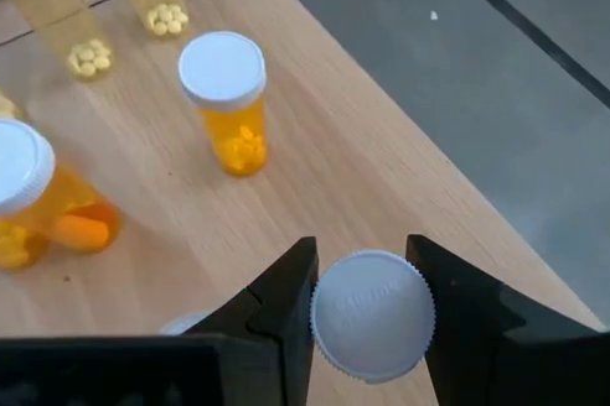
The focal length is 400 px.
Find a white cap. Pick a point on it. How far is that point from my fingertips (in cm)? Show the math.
Where the fingertips would meet: pixel (368, 251), depth ≈ 10.9 cm
White cap: pixel (372, 305), depth ≈ 7.4 cm
Ahead = object depth - fingertip depth = 7.4 - 10.9 = -3.5 cm
Right of the fingertips ≈ -0.3 cm
Down from the fingertips ≈ 0.4 cm
Straight-line distance = √(ahead² + right² + down²) = √((-3.5)² + (-0.3)² + 0.4²) = 3.5 cm
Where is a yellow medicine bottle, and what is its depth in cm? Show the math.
Position in the image: (220, 61)
Edge pixels: (202, 116), (265, 86)
Size in pixels = √((265 - 202)² + (116 - 86)²) = 70 px
True size ≈ 2.3 cm
Distance = focal length · true size / size in pixels = 400 · 2.3 / 70 = 13.1 cm
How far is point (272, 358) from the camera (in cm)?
5.2
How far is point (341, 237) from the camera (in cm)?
16.9
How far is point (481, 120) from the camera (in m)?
0.83
